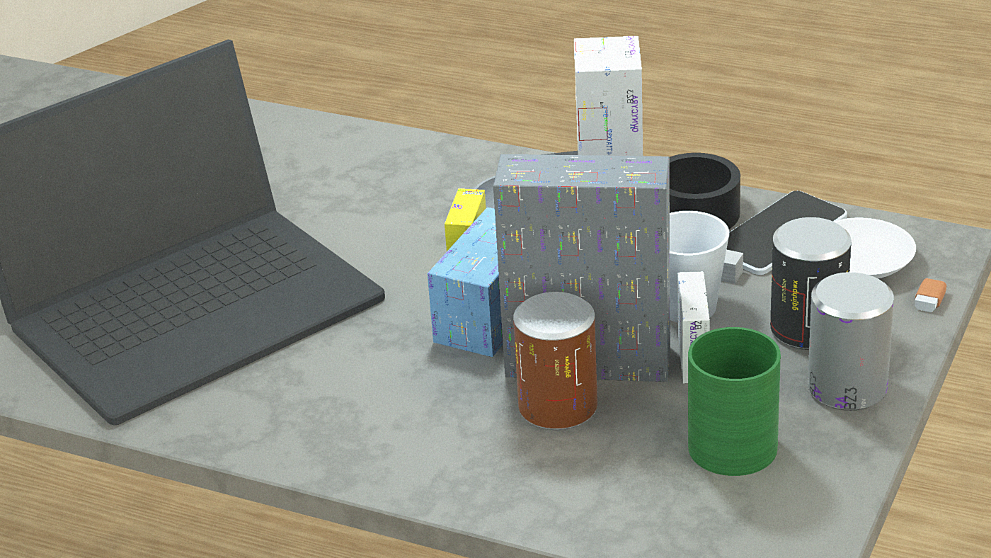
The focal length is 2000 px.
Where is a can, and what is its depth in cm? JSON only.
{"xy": [800, 272], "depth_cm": 188.1}
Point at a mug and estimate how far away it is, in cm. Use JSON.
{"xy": [733, 406], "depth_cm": 173.8}
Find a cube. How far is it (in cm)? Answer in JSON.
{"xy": [732, 266], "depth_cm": 202.3}
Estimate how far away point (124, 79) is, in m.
2.04
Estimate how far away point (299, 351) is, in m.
1.98
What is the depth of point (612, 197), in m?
1.79
